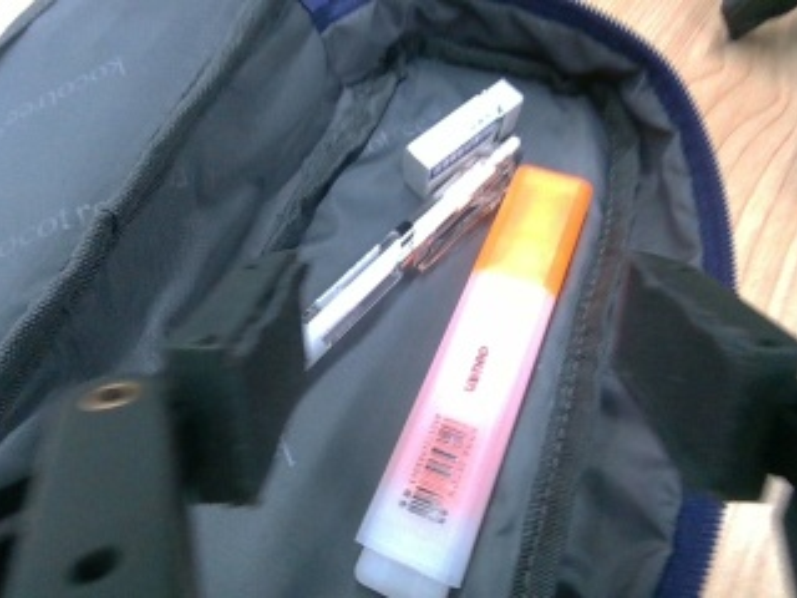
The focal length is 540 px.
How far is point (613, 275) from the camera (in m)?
0.155
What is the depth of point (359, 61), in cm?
18.7
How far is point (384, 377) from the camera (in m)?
0.146
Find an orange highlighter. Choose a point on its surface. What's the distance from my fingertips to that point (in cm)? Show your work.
Where the fingertips would meet: at (476, 308), depth: about 11.2 cm
Orange highlighter: at (486, 374), depth: about 13.5 cm
Forward = object depth - fingertip depth = 13.5 - 11.2 = 2.3 cm
Right of the fingertips: about 0.5 cm
Down from the fingertips: about 1.7 cm
Total distance = sqrt(forward^2 + right^2 + down^2) = sqrt(2.3^2 + 0.5^2 + 1.7^2) = 2.9 cm
